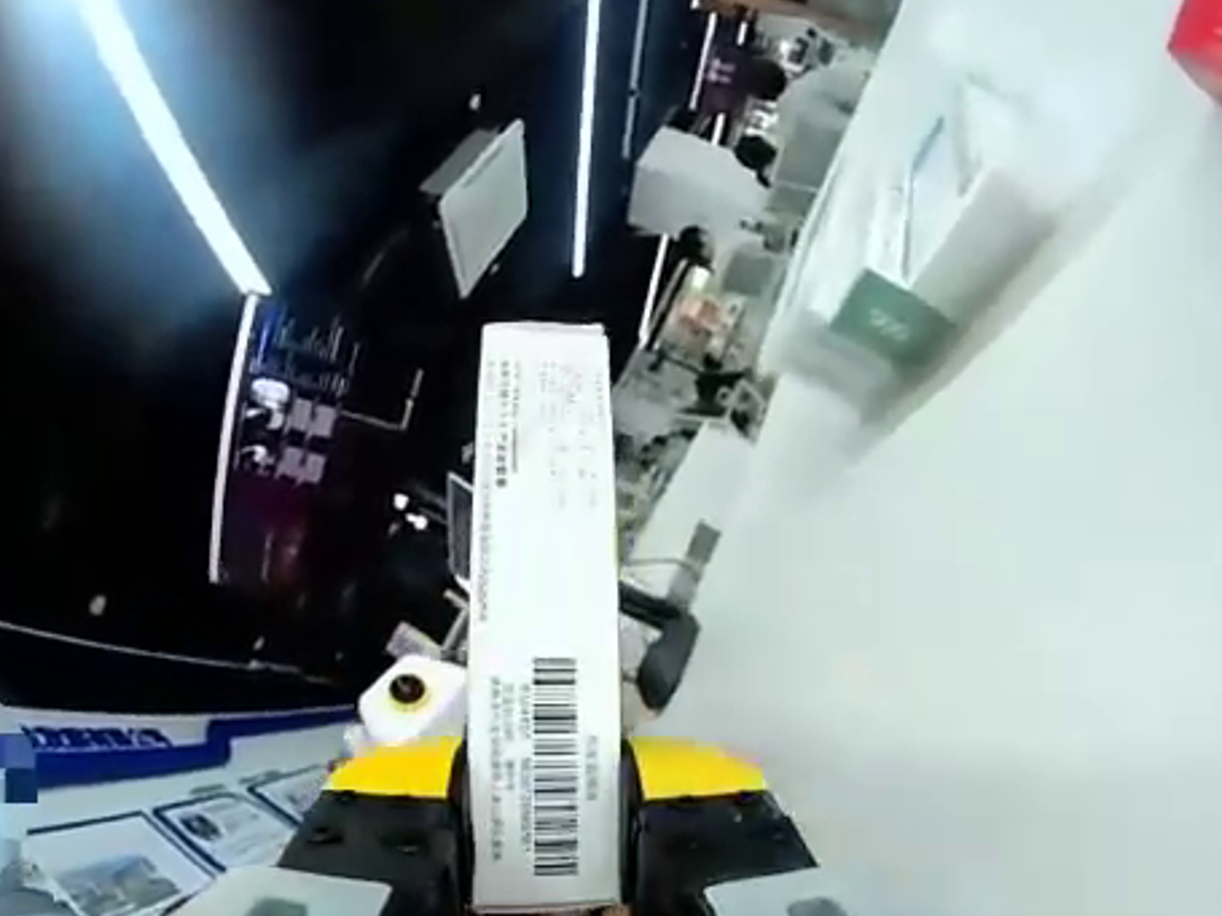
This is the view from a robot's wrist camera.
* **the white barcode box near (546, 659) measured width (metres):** 0.028
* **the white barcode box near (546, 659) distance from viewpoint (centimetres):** 10.5
